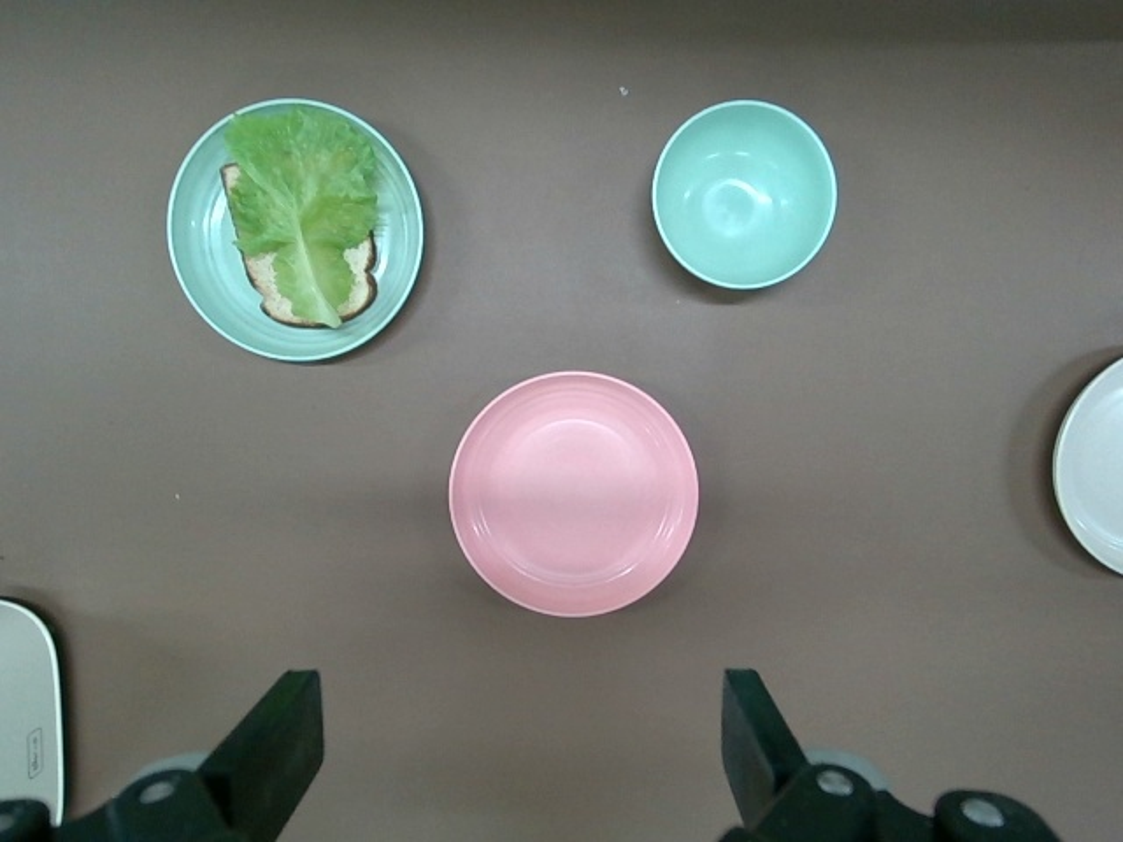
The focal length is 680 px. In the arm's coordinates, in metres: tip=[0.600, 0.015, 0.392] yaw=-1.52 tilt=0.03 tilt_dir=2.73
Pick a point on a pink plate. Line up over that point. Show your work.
Pink plate: at (574, 478)
Spot straight below the gripper: (561, 448)
Error right in the image ≈ 0.010 m
Error up in the image ≈ -0.025 m
Image right, in the arm's axes = (cos(yaw), sin(yaw)) = (cos(-1.52), sin(-1.52)) = (0.051, -0.999)
Image up, in the arm's axes = (-sin(yaw), cos(yaw)) = (0.999, 0.051)
Move = error right · image right + error up · image up = 0.010 · (0.051, -0.999) + (-0.025) · (0.999, 0.051) = (-0.024, -0.011) m
New position = tip + move = (0.600, 0.015) + (-0.024, -0.011) = (0.576, 0.004) m
Distance to move = √((-0.024)² + (-0.011)²) = 0.026 m
Lined up already (within 0.02 m)? 0.026 ≥ 0.02, so no
